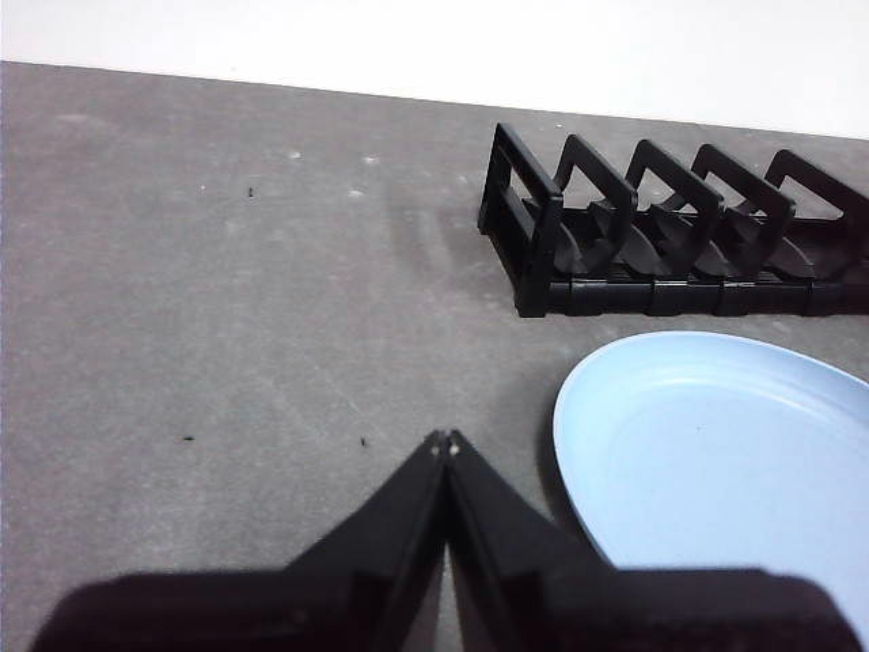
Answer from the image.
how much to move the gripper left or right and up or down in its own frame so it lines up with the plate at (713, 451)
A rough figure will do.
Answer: right: 127 mm, down: 87 mm
